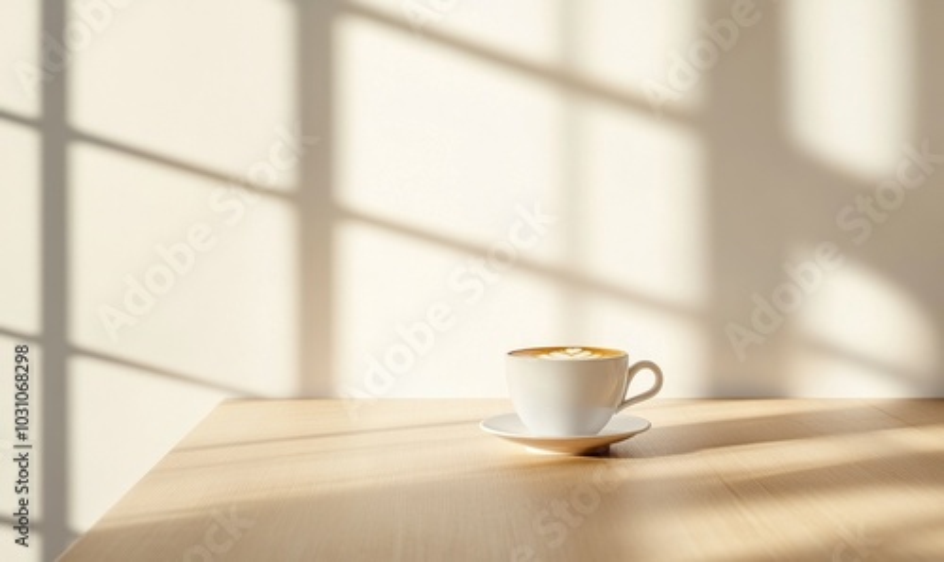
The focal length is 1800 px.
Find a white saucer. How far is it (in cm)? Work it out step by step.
Pixel: (565, 444)
Endpoints: (480, 427), (644, 430)
Span in pixels = √((644 - 480)² + (430 - 427)²) = 164 px
Real span ≈ 14.7 cm
Distance = focal length · real span / span in pixels = 1800 · 14.7 / 164 = 161.3 cm
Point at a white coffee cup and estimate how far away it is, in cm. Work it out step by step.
Pixel: (573, 387)
Endpoints: (510, 391), (661, 381)
Span in pixels = √((661 - 510)² + (391 - 381)²) = 151 px
Real span ≈ 13.2 cm
Distance = focal length · real span / span in pixels = 1800 · 13.2 / 151 = 157.4 cm
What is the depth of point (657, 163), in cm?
196.1
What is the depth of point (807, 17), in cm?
195.8
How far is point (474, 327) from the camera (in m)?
1.967
